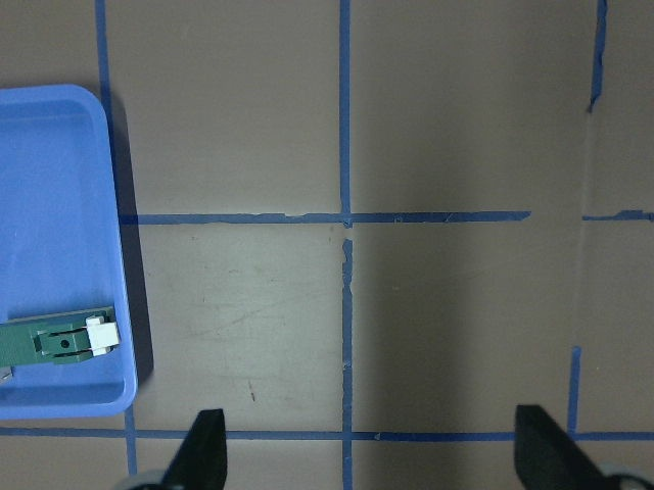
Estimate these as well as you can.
Is the camera more than 0.3 m away from the spot at pixel (215, 256)?
1) No 2) Yes

2) Yes

Distance of the spot at pixel (277, 215) from the lens?
1) 1.060 m 2) 0.485 m 3) 0.717 m

2) 0.485 m

how far is the spot at pixel (215, 256) from the spot at pixel (255, 226) in real life
1) 0.088 m 2) 0.054 m 3) 0.034 m 4) 0.021 m

2) 0.054 m

